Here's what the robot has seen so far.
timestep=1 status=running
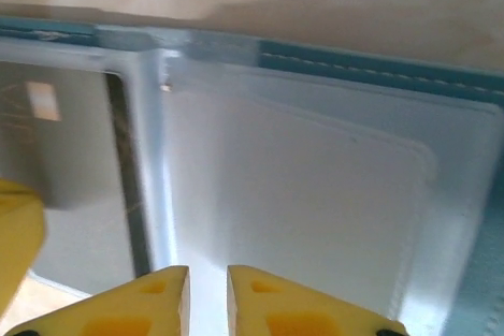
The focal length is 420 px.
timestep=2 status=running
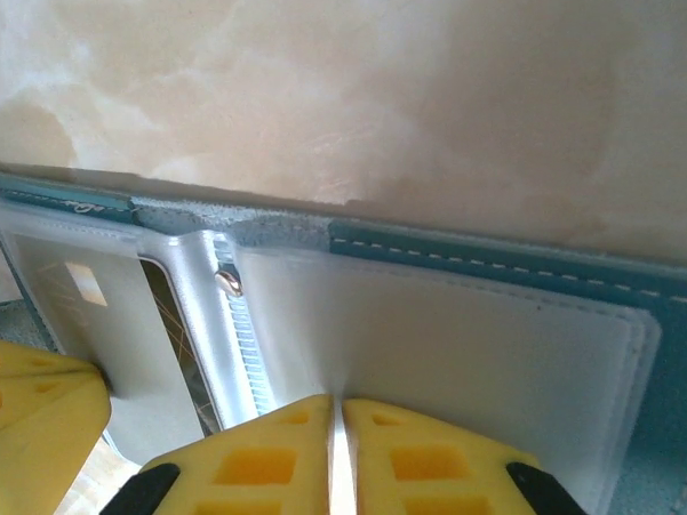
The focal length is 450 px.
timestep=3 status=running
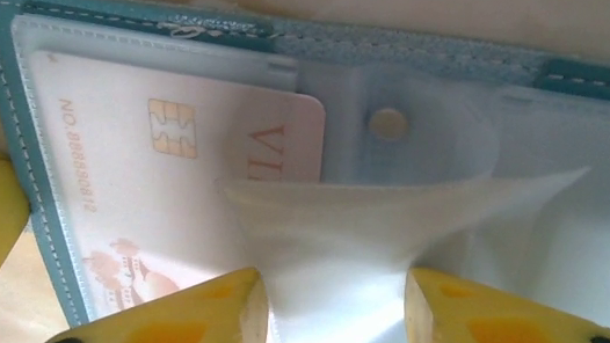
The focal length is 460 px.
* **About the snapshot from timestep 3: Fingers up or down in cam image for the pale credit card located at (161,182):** up
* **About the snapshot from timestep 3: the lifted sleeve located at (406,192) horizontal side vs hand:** right
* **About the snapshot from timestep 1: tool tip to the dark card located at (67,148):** 2.3 inches
